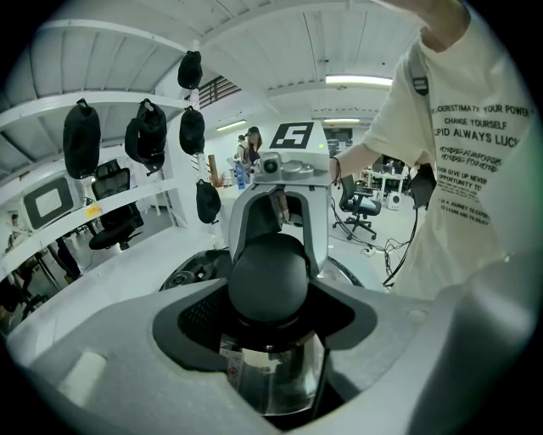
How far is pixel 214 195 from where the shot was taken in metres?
0.698

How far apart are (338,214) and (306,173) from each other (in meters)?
2.542

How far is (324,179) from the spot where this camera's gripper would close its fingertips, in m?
0.116

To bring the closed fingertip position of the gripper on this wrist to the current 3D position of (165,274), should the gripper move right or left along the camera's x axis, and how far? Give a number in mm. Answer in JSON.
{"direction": "left", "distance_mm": 520}

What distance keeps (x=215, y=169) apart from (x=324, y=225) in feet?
14.404

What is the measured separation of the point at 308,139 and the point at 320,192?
0.066 m

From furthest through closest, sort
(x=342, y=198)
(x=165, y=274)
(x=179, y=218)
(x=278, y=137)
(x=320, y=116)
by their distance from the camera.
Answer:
(x=320, y=116) → (x=342, y=198) → (x=179, y=218) → (x=165, y=274) → (x=278, y=137)

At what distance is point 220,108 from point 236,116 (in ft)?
2.554

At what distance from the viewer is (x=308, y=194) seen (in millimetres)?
136

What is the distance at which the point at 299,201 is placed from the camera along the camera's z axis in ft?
0.474

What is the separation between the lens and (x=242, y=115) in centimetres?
379.8

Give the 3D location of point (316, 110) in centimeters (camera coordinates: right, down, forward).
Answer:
(168.9, -368.9, 357.8)

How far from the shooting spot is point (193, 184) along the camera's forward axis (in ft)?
3.478

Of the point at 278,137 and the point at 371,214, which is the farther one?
the point at 371,214

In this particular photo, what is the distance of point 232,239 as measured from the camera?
0.429ft

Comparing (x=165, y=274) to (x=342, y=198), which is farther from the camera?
(x=342, y=198)

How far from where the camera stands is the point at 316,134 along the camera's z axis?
0.446 ft

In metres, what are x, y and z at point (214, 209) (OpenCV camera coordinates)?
(-0.312, -0.036, 0.719)

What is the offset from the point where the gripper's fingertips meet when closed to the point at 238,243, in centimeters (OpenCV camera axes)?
(-3.7, -2.6, 1.5)

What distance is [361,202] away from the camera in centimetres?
150.9

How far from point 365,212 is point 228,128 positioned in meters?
4.980

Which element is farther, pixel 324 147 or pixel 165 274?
pixel 165 274

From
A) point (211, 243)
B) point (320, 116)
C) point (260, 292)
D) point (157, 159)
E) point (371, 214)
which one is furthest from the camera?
point (320, 116)

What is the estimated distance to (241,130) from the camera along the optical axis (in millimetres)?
4076

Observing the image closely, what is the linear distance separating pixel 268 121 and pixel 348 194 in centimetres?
377.8

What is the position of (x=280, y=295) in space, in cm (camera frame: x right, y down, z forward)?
(0.9, 5.7, 8.3)

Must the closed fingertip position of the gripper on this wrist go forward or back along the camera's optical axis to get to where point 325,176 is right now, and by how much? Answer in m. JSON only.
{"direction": "forward", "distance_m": 0.032}
